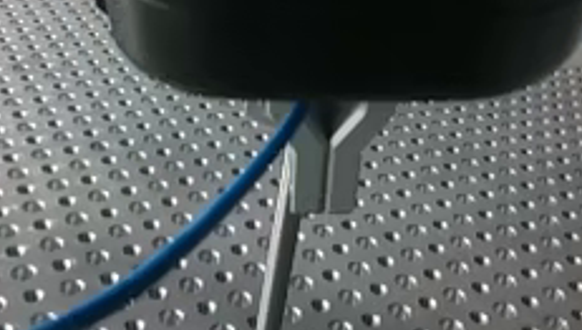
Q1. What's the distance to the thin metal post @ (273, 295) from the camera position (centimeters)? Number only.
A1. 23.3

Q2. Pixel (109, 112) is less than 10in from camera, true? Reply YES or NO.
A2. NO

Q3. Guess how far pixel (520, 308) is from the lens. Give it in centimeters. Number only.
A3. 31.4

